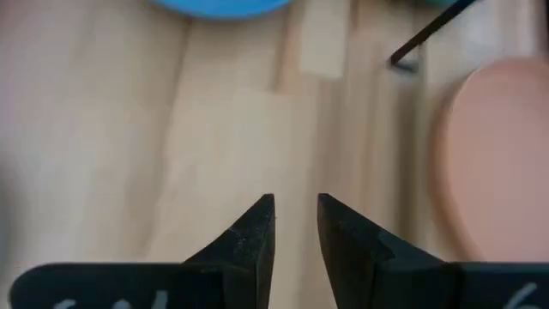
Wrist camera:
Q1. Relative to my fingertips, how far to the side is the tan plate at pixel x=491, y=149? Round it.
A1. Estimate: 6 in to the right.

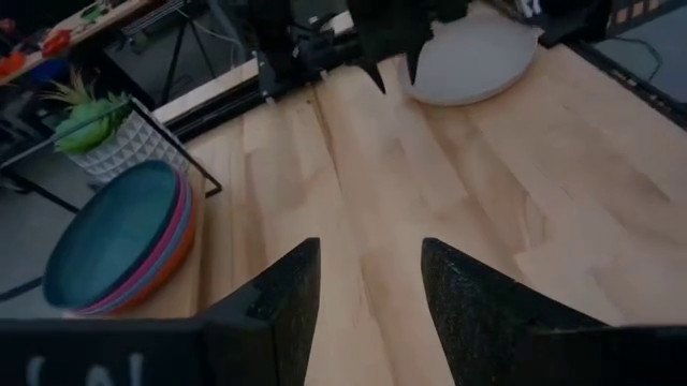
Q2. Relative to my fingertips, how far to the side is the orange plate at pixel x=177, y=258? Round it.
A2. Estimate: 8 in to the left.

